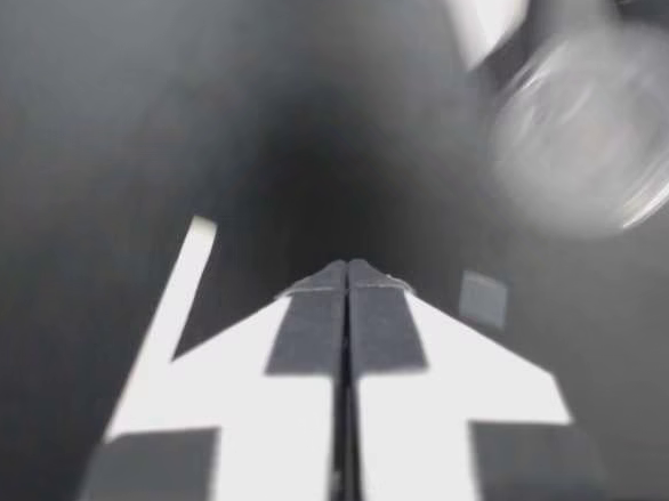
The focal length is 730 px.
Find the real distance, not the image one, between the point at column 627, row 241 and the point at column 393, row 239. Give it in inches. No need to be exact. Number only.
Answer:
4
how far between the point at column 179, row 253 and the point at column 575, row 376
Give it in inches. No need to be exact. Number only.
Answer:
6
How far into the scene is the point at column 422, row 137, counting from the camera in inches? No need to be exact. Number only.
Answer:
11
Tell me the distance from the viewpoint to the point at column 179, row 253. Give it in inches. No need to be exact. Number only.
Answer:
9
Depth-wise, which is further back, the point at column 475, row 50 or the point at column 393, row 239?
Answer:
point at column 475, row 50
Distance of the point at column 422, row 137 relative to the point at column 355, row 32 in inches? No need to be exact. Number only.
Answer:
2
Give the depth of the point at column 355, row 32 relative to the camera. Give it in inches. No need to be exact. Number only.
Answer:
12
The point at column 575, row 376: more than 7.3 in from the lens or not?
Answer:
yes
